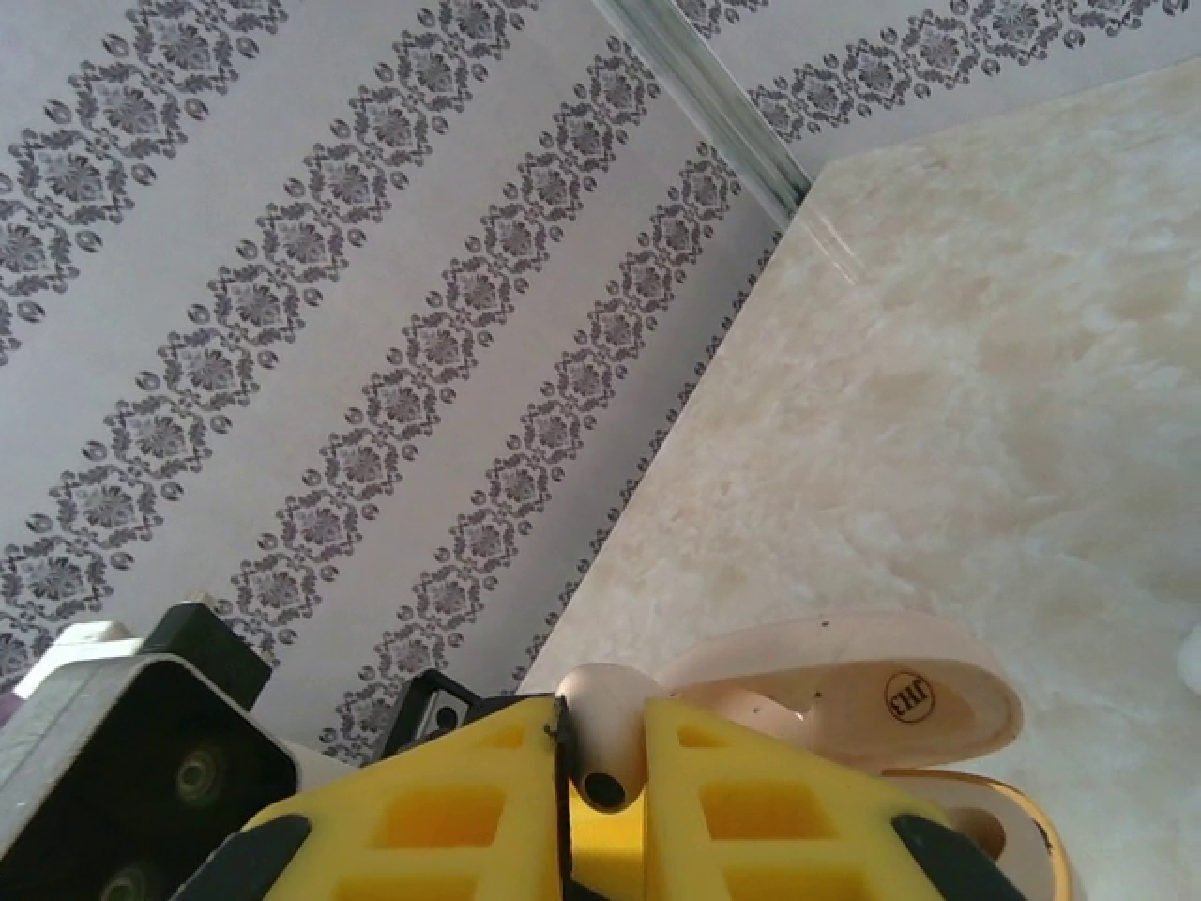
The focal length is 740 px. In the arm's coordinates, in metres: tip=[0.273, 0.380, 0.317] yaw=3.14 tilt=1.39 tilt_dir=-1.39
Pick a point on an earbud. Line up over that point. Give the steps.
Earbud: pixel (607, 695)
Spot straight below the gripper: (605, 737)
Error right in the image ≈ 0.005 m
Error up in the image ≈ 0.003 m
Image right, in the arm's axes = (cos(yaw), sin(yaw)) = (cos(3.14), sin(3.14)) = (-1.000, 0.002)
Image up, in the arm's axes = (-sin(yaw), cos(yaw)) = (-0.002, -1.000)
Move = error right · image right + error up · image up = 0.005 · (-1.000, 0.002) + 0.003 · (-0.002, -1.000) = (-0.005, -0.003) m
Goal = tip + move = (0.273, 0.380) + (-0.005, -0.003) = (0.268, 0.377) m
Length of the move = √((-0.005)² + (-0.003)²) = 0.006 m
Lined up before moving (within 0.02 m)? 0.006 < 0.02, so yes
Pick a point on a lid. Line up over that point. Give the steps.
Lid: pixel (882, 689)
Spot straight below the gripper: (605, 737)
Error right in the image ≈ 0.022 m
Error up in the image ≈ 0.015 m
Image right, in the arm's axes = (cos(yaw), sin(yaw)) = (cos(3.14), sin(3.14)) = (-1.000, 0.002)
Image up, in the arm's axes = (-sin(yaw), cos(yaw)) = (-0.002, -1.000)
Move = error right · image right + error up · image up = 0.022 · (-1.000, 0.002) + 0.015 · (-0.002, -1.000) = (-0.022, -0.015) m
Goal = tip + move = (0.273, 0.380) + (-0.022, -0.015) = (0.251, 0.365) m
Length of the move = √((-0.022)² + (-0.015)²) = 0.027 m
Lined up before moving (within 0.02 m)? 0.027 ≥ 0.02, so no
